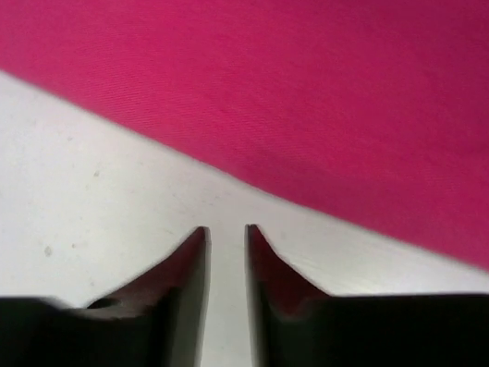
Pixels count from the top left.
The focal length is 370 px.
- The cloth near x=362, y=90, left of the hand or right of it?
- To center on the cloth, the arm must translate right.
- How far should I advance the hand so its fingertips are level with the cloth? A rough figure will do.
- Moving straight along its axis, the tool tip reaches the level of the cloth after 9 cm.
